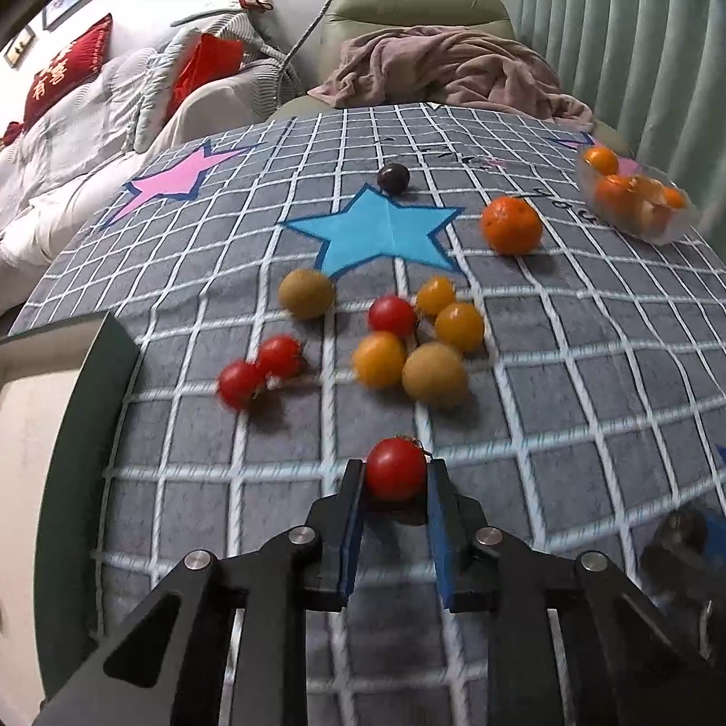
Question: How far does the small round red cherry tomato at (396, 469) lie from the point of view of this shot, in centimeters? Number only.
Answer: 10.9

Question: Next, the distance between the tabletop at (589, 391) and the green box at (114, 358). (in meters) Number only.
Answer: 0.241

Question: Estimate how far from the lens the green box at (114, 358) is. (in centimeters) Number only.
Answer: 13.6

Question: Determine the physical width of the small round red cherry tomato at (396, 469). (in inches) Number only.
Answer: 0.8

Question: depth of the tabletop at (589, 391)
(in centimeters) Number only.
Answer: 14.6

